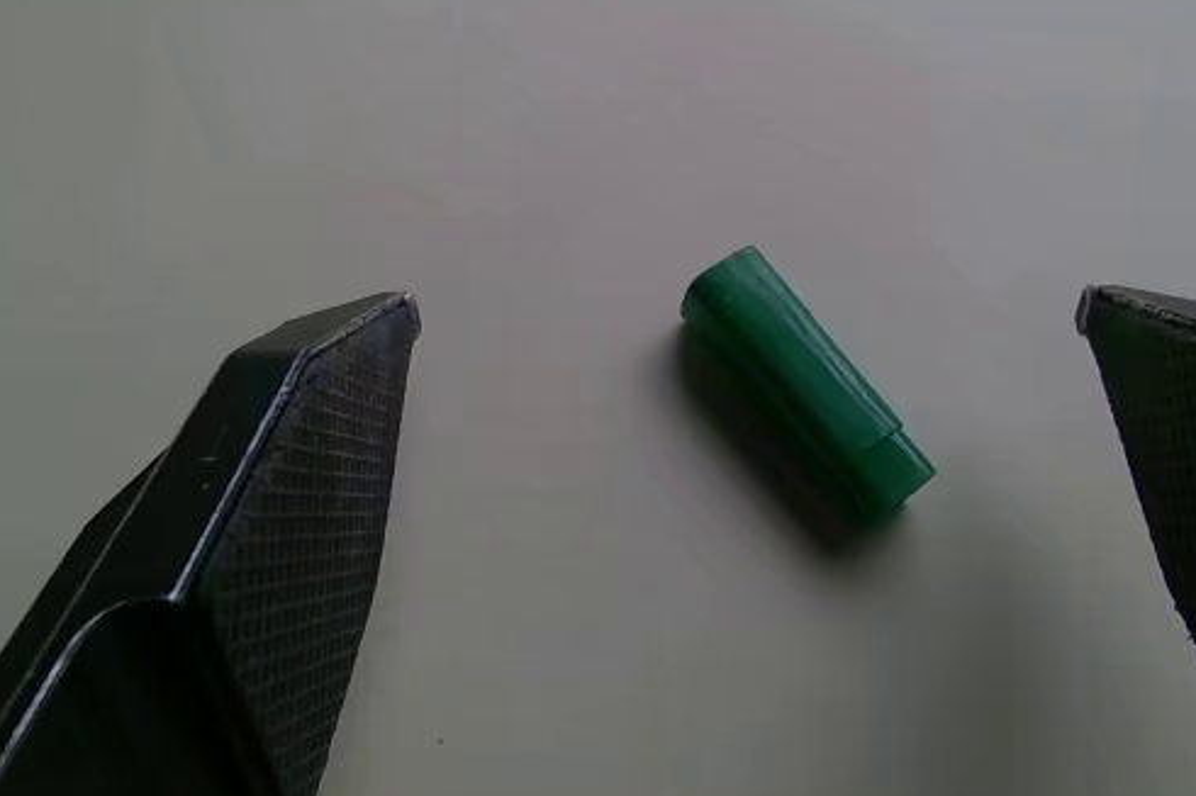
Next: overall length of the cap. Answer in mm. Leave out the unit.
32
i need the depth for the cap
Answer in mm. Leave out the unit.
103
